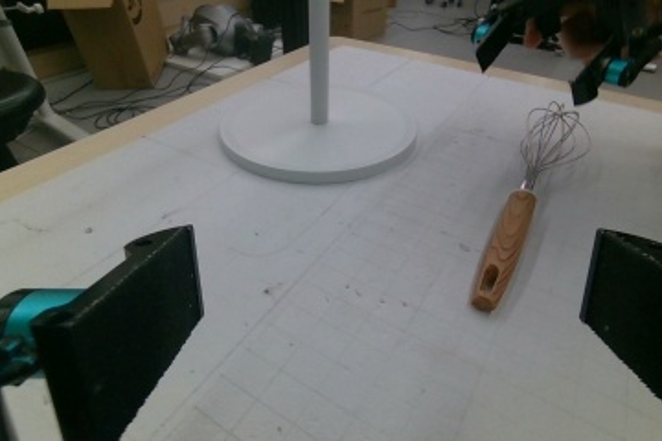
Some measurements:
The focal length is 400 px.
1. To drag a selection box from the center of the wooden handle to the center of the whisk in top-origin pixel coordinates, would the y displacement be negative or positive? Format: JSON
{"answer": "negative"}
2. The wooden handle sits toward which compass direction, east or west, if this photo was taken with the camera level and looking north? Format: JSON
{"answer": "east"}
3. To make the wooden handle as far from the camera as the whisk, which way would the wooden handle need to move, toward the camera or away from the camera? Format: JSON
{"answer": "away from the camera"}
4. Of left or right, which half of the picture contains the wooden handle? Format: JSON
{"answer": "right"}
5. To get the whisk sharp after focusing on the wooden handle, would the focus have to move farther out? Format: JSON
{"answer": "yes"}
